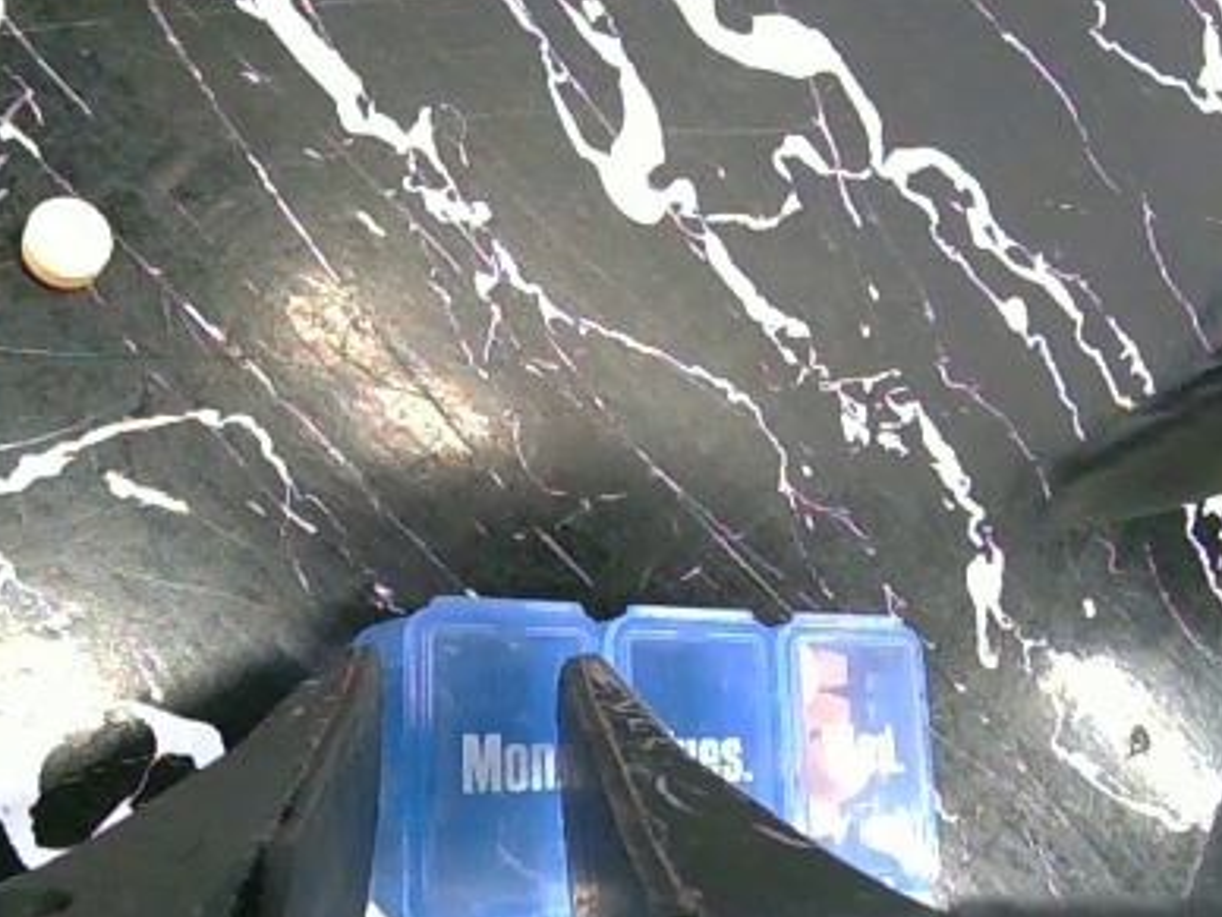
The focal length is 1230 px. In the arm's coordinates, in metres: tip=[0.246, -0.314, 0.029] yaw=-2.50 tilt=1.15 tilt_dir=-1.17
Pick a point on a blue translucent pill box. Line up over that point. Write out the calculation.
Blue translucent pill box: at (807, 713)
Spot straight below the gripper: (464, 687)
Offset right in the picture ≈ 0.052 m
Offset up in the picture ≈ -0.001 m
Picture right, in the arm's axes = (cos(yaw), sin(yaw)) = (cos(-2.50), sin(-2.50)) = (-0.801, -0.598)
Picture up, in the arm's axes = (-sin(yaw), cos(yaw)) = (0.598, -0.801)
Move = offset right × picture right + offset up × picture up = 0.052 × (-0.801, -0.598) + (-0.001) × (0.598, -0.801) = (-0.042, -0.030) m
Goal = tip + move = (0.246, -0.314) + (-0.042, -0.030) = (0.204, -0.344) m
Distance to move = √((-0.042)² + (-0.030)²) = 0.052 m
Lined up before the move (within 0.02 m)? 0.052 ≥ 0.02, so no
